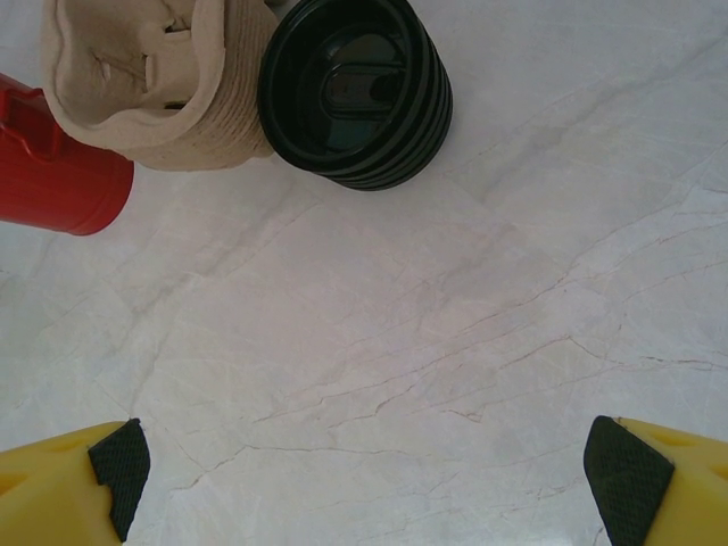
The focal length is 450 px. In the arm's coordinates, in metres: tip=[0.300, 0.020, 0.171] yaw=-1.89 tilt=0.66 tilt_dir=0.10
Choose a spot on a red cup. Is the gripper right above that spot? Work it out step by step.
Red cup: at (61, 184)
Going straight down, the gripper lands at: (454, 376)
Error right in the image ≈ -0.241 m
Error up in the image ≈ 0.124 m
Image right, in the arm's axes = (cos(yaw), sin(yaw)) = (cos(-1.89), sin(-1.89)) = (-0.314, -0.949)
Image up, in the arm's axes = (-sin(yaw), cos(yaw)) = (0.949, -0.314)
Move = error right · image right + error up · image up = -0.241 · (-0.314, -0.949) + 0.124 · (0.949, -0.314) = (0.193, 0.190) m
Target = tip + move = (0.300, 0.020) + (0.193, 0.190) = (0.493, 0.210) m
Distance to move = √(0.193² + 0.190²) = 0.271 m
Lined up (within 0.02 m)? 0.271 ≥ 0.02, so no
